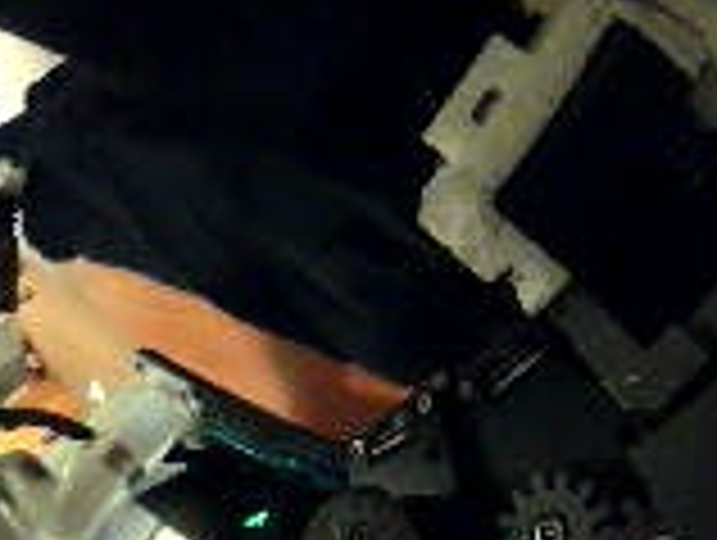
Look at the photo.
(1) farther from camera: the spot at (387, 397) or the spot at (156, 428)? Answer in a sentence.
Solution: Of the two, the spot at (387, 397) and the spot at (156, 428), the farther is the spot at (156, 428).
(2) Relative to the camera, is the spot at (161, 306) farther off than the spot at (315, 478)?
Solution: no
(3) Distance of the spot at (315, 478) relative to the spot at (156, 428)? Answer in a sentence.
Solution: The segment joining the spot at (156, 428) and the spot at (315, 478) has a length of 24.5cm.
(4) What's the distance to the spot at (106, 256) from the camera position? Answer in a sentence.
Solution: Seen from the camera, the spot at (106, 256) lies at a depth of 27.4cm.
(5) checking depth order, the spot at (111, 260) or the spot at (188, 406) nearer the camera? Answer in a sentence.
Solution: Of the spot at (111, 260) and the spot at (188, 406), the shallower in depth is the spot at (111, 260).
(6) Between the spot at (188, 406) and the spot at (111, 260), what's the distance? Answer in a sentence.
Solution: The vector from the spot at (188, 406) to the spot at (111, 260) has a length of 31.3cm.
(7) Tell me how far it is between the spot at (106, 256) and the spot at (161, 306). Answer in a sentence.
Solution: Measured point to point, the spot at (106, 256) and the spot at (161, 306) are 7.2cm apart.
